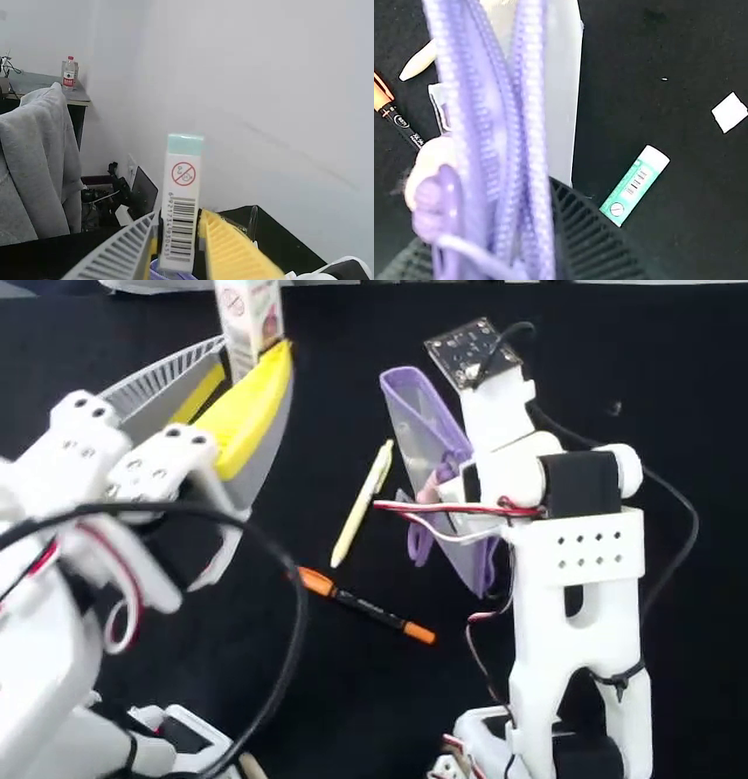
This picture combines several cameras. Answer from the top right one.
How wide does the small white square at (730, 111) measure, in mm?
24 mm
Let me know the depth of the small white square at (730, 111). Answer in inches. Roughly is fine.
11 in
